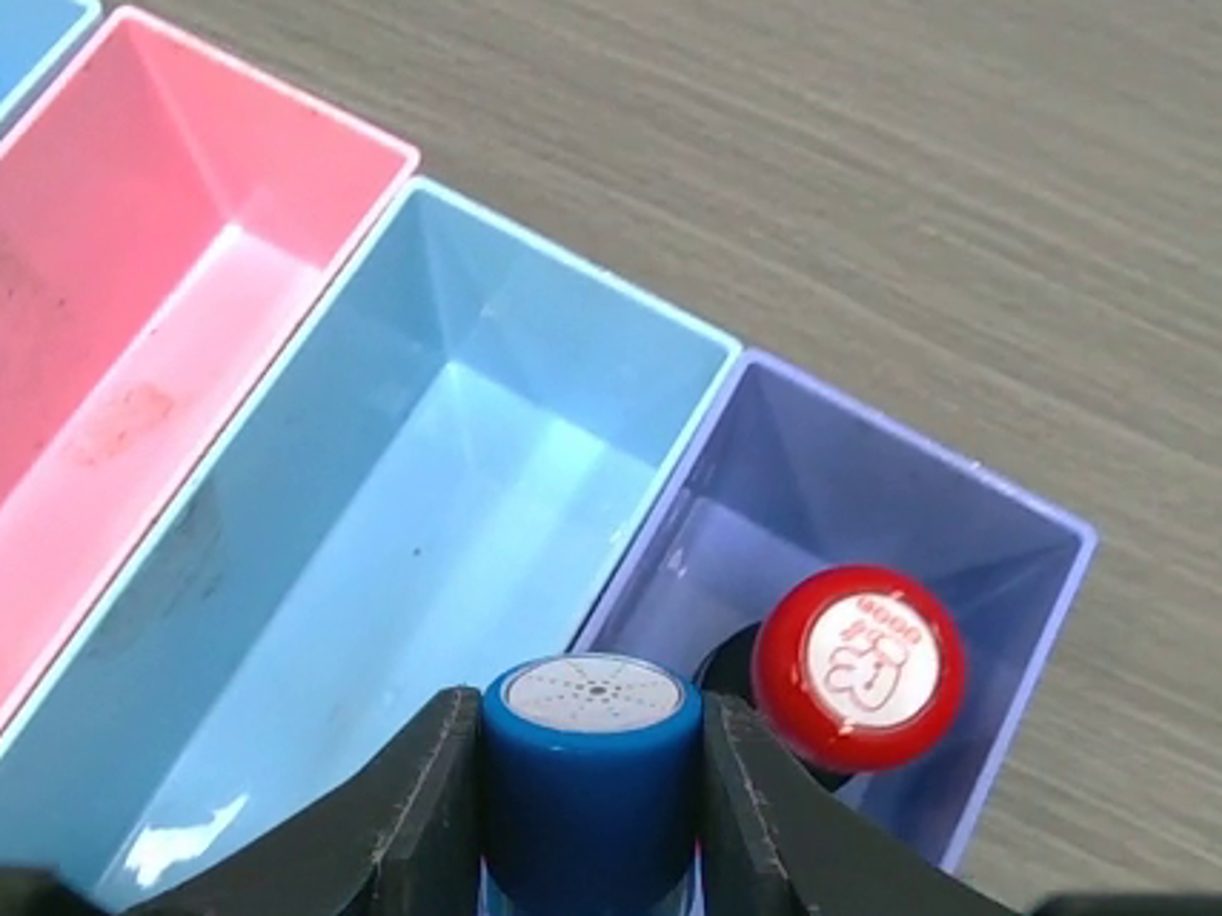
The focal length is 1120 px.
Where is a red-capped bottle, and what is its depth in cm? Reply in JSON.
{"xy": [854, 665], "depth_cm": 18.7}
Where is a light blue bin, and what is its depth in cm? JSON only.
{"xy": [410, 519], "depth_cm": 27.1}
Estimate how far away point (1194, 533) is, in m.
0.28
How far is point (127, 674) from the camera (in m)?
0.21
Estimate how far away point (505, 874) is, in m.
0.14
